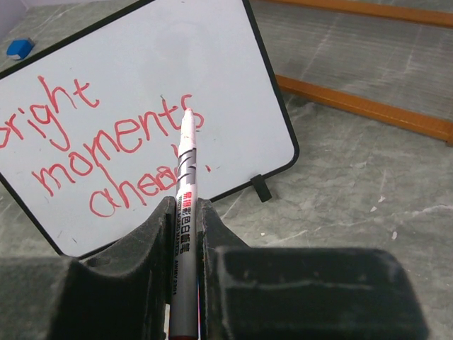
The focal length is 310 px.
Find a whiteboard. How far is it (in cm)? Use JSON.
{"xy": [69, 120], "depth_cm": 30.0}
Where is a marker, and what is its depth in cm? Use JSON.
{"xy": [183, 297], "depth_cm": 10.4}
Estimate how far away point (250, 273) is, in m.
0.034
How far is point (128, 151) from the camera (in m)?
0.316
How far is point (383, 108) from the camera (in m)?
0.350
